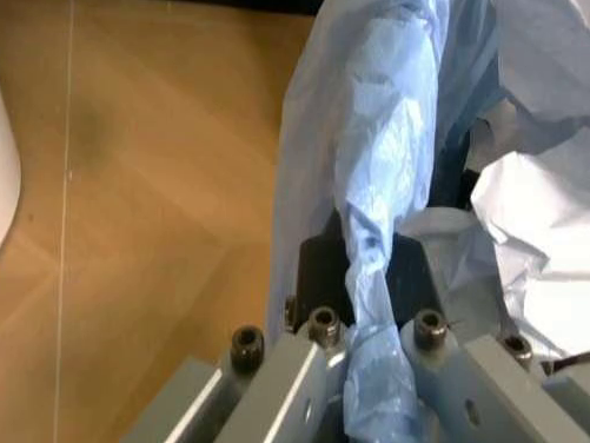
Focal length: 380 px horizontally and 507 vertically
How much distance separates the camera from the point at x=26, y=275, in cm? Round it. 45 centimetres
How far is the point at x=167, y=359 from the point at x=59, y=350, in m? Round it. 0.11 metres
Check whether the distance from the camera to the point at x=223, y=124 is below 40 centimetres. No
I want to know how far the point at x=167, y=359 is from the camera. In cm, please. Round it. 45 centimetres
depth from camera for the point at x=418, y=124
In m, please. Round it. 0.13 metres
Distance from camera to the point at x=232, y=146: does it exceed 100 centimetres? No
